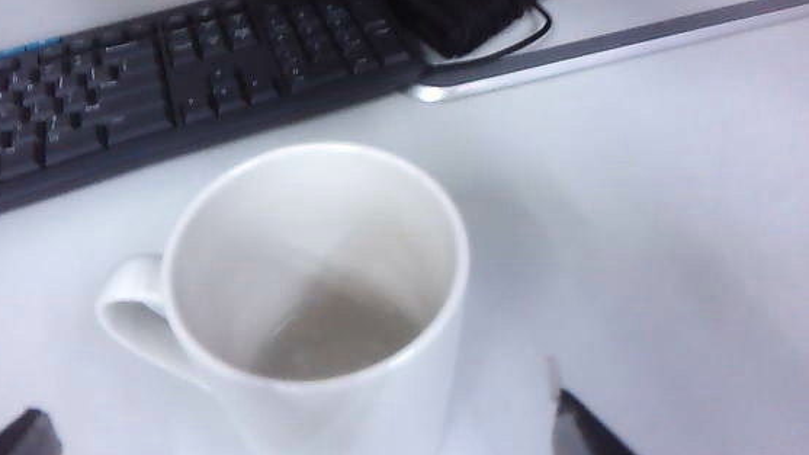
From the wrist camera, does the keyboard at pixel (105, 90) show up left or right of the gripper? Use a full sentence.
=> Relative to the gripper, the keyboard at pixel (105, 90) is on the left.
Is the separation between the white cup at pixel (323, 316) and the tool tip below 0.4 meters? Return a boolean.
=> True
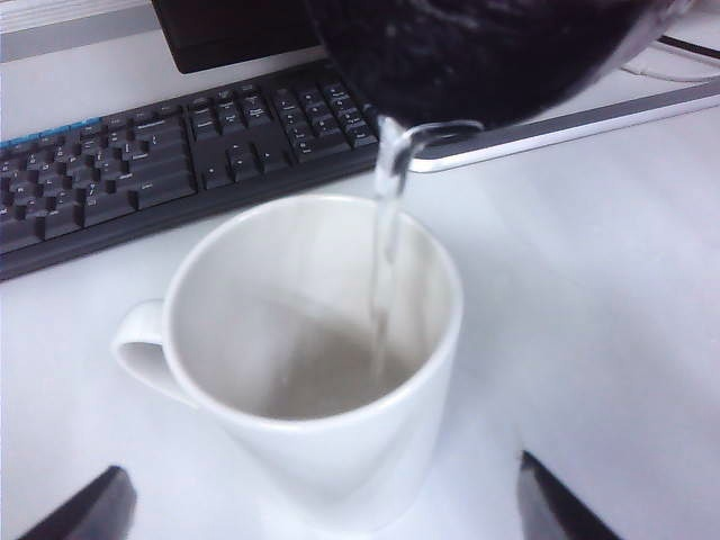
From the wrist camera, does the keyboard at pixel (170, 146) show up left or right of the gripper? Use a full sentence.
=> Relative to the gripper, the keyboard at pixel (170, 146) is on the left.
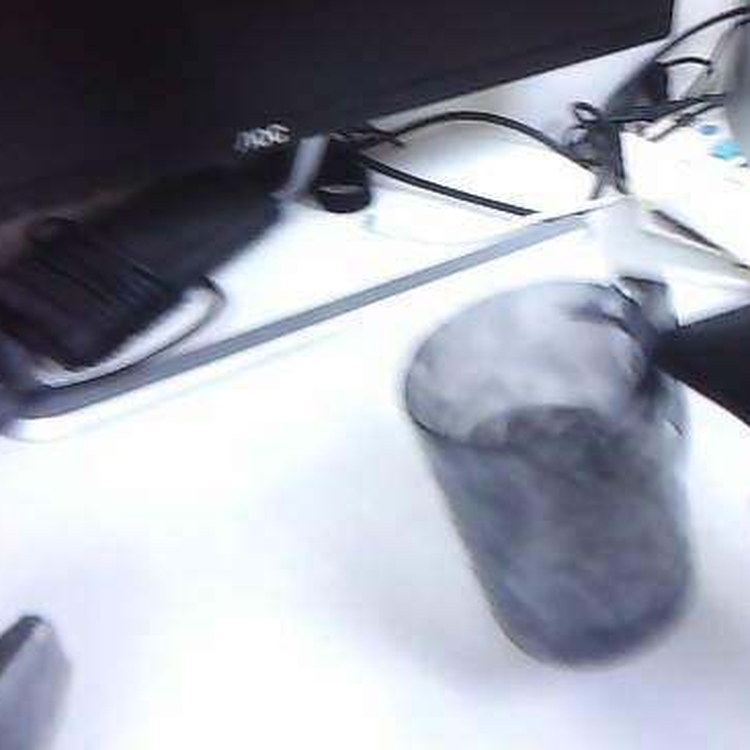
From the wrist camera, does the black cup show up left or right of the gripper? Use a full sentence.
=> Relative to the gripper, the black cup is on the right.
